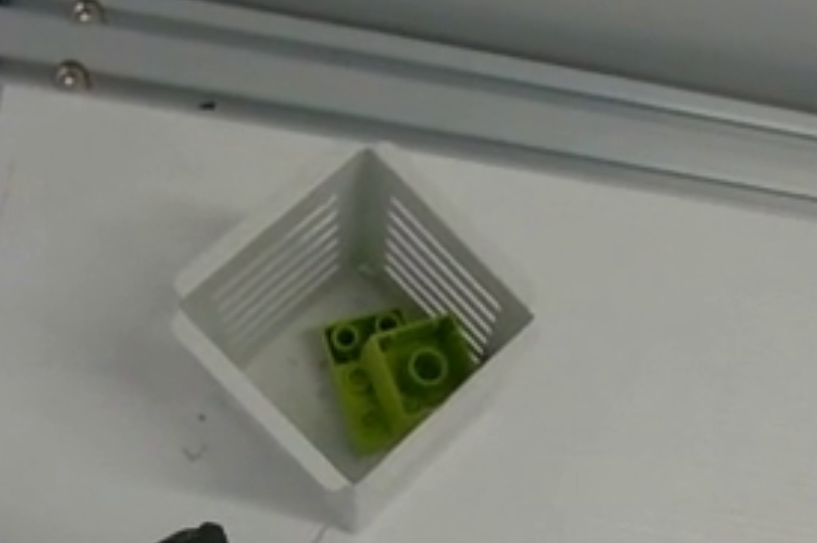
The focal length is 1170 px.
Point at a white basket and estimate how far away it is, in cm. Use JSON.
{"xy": [353, 237], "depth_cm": 41.5}
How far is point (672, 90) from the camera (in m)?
0.52
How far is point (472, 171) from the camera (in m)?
0.47
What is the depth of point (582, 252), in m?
0.47
